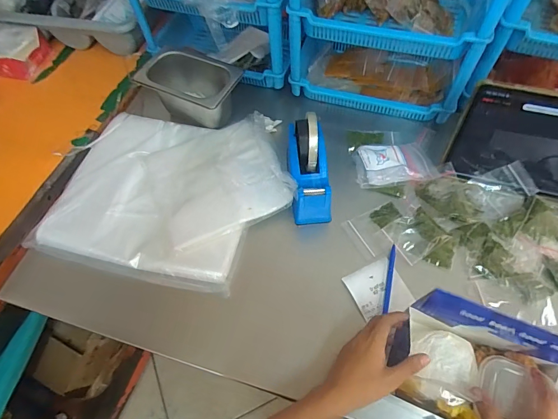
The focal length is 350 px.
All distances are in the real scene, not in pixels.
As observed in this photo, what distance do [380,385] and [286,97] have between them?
0.549 meters

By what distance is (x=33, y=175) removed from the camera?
2.926 feet

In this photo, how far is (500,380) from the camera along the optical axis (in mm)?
387

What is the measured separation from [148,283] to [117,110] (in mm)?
385

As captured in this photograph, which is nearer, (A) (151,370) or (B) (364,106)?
(B) (364,106)

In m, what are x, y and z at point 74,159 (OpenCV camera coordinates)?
(-0.363, -0.089, 0.622)

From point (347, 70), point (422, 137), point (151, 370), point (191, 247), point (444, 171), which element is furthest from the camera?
point (151, 370)

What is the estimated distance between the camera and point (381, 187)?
583mm

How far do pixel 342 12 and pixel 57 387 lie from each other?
1.242m

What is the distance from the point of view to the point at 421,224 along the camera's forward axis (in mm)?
544

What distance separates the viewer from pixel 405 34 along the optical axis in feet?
1.837

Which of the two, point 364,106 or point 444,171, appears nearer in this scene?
point 444,171

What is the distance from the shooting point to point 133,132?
2.095ft

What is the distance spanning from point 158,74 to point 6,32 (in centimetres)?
43.2

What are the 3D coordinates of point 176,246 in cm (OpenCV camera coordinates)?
(-15.0, 5.5, 51.4)

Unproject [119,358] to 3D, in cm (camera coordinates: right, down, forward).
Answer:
(-52.7, 49.0, 115.7)

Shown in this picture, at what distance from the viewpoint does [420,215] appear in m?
0.547

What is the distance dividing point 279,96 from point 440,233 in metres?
0.406

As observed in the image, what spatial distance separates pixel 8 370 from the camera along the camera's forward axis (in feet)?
2.723

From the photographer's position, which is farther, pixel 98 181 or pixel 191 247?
pixel 98 181

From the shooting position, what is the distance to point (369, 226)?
55.4cm

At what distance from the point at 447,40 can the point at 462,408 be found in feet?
1.622

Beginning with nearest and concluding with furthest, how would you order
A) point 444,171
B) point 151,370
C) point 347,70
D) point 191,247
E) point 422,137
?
point 191,247 < point 444,171 < point 422,137 < point 347,70 < point 151,370
